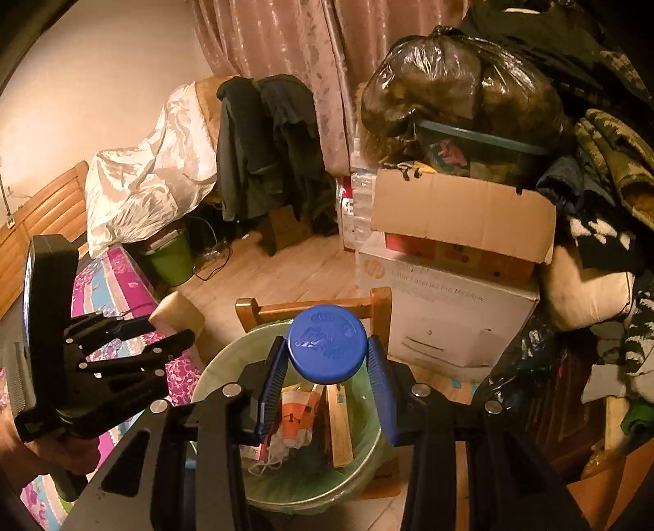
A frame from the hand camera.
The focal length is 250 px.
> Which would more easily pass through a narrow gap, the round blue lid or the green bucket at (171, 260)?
The round blue lid.
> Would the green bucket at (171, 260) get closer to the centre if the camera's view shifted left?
Yes.
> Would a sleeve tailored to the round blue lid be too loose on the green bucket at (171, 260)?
No.
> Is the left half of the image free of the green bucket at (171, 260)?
No.
